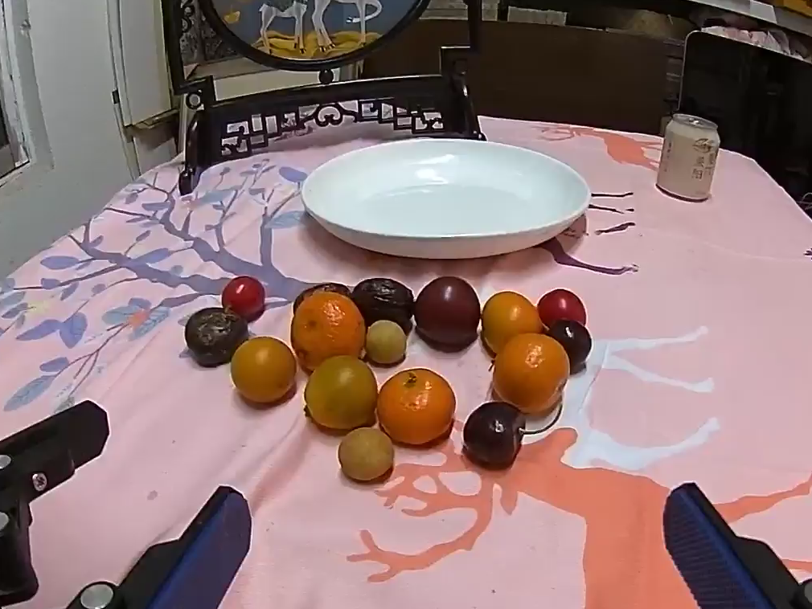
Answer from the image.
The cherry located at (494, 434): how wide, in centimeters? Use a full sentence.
The cherry located at (494, 434) measures 2.7 cm across.

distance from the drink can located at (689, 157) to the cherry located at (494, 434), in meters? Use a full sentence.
The Euclidean distance from the drink can located at (689, 157) to the cherry located at (494, 434) measures 0.422 m.

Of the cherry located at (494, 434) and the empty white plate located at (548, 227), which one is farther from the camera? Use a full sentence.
Comparing the cherry located at (494, 434) and the empty white plate located at (548, 227), the more distant object is the empty white plate.

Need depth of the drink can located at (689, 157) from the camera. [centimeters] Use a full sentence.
From where the picture was taken, the drink can located at (689, 157) is about 46.9 cm away.

